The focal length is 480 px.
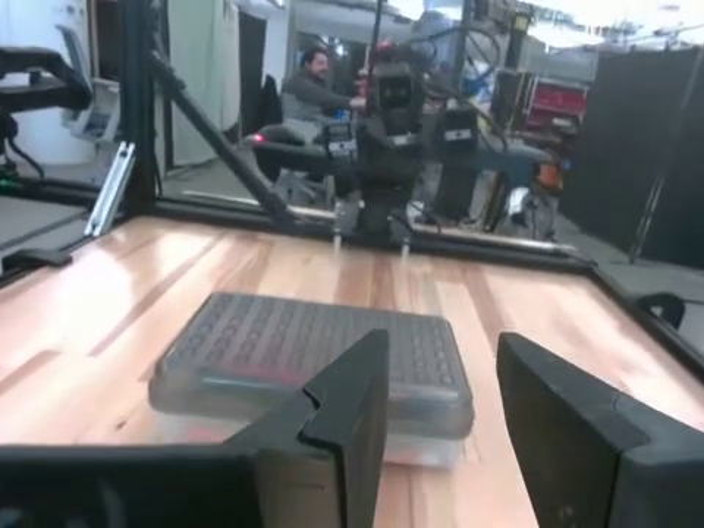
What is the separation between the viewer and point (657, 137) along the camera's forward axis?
3595 mm

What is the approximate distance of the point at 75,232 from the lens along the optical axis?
2.194 ft

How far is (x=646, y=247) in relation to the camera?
381.5 cm

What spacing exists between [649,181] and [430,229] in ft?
12.195

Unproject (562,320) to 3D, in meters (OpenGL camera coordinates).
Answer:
(0.270, -0.072, -0.586)

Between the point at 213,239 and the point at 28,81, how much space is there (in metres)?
0.399

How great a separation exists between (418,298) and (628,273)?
380.4 centimetres

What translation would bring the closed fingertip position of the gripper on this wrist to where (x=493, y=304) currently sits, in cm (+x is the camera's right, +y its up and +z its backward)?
(16.5, -3.3, -50.4)

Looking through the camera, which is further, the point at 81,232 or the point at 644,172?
the point at 644,172

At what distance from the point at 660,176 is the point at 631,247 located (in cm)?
63.8

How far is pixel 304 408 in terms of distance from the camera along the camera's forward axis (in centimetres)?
6.9

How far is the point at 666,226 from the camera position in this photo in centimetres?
371.0

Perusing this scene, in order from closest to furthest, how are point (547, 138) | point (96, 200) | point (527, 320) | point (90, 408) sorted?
1. point (90, 408)
2. point (527, 320)
3. point (96, 200)
4. point (547, 138)

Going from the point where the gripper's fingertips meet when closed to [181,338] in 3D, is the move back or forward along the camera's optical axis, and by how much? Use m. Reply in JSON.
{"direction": "forward", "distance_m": 0.230}

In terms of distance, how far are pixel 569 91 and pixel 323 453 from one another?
5119 mm

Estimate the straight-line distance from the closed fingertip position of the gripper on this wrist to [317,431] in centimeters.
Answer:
5.2

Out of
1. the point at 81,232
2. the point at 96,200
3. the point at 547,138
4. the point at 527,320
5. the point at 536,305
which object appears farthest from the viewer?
the point at 547,138

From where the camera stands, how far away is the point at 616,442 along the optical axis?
56 mm

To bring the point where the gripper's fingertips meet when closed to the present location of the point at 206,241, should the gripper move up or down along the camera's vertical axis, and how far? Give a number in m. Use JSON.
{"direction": "up", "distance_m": 0.052}

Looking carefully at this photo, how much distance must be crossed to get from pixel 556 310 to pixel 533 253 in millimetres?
206

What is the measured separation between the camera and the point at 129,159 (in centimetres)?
72.5

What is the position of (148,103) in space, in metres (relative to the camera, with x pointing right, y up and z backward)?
(-0.289, 0.230, -0.716)

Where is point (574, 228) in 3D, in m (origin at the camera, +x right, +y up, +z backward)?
(2.274, 0.368, -4.673)

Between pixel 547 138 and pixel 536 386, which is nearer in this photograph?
pixel 536 386

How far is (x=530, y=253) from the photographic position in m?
0.798

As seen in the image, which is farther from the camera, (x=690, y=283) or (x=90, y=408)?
(x=690, y=283)

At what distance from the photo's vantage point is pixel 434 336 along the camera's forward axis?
0.377 m
